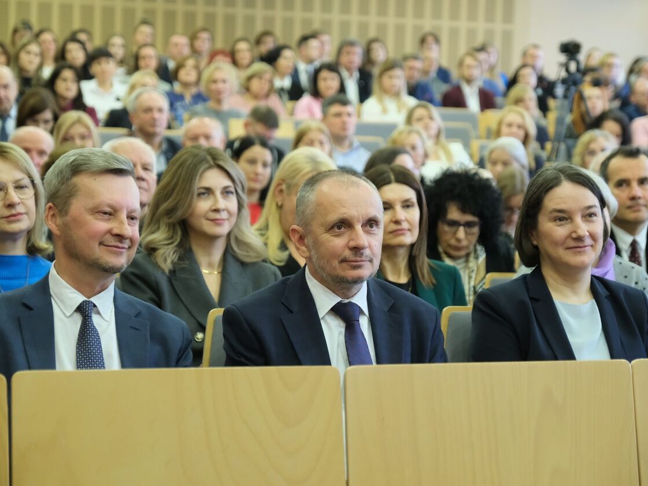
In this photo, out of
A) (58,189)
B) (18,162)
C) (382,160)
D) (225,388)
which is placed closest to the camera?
(225,388)

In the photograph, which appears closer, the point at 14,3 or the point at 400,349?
the point at 400,349

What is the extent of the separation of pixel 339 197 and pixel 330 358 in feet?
1.32

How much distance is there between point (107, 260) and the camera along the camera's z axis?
2.26 m

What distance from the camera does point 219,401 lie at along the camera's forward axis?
1736mm

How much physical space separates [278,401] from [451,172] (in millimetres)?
2391

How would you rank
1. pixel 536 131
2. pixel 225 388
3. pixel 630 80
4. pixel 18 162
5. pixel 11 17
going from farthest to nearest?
pixel 11 17, pixel 630 80, pixel 536 131, pixel 18 162, pixel 225 388

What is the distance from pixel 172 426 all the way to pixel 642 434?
37.1 inches

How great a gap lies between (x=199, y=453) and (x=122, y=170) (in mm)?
894

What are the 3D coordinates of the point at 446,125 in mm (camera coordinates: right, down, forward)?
(1024, -985, 7764)

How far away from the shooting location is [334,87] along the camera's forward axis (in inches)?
313

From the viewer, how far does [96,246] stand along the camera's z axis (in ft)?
7.43

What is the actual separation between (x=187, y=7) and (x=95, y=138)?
7340 mm

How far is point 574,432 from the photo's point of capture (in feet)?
6.09

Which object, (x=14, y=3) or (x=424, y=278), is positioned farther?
(x=14, y=3)

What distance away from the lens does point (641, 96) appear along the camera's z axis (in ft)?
28.1

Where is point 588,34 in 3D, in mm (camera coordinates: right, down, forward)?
(3537, -2781, 12389)

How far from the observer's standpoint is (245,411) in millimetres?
1743

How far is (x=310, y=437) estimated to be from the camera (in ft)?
5.77

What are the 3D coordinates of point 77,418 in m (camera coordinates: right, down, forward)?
(-0.45, 0.32, 1.70)

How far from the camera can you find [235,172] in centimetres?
330

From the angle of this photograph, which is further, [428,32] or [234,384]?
[428,32]

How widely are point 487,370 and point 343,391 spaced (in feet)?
0.98
